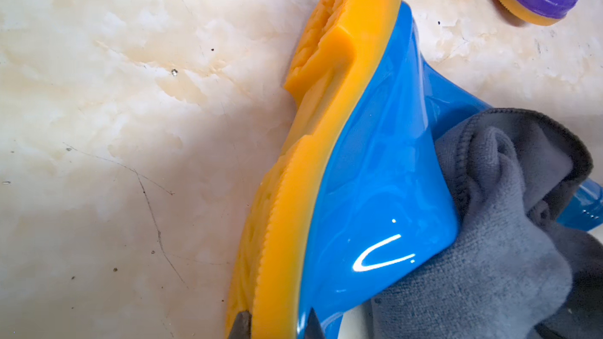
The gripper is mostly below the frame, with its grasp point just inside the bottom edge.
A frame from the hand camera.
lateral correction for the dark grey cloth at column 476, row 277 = right
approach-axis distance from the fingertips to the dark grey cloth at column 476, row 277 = 0.029 metres
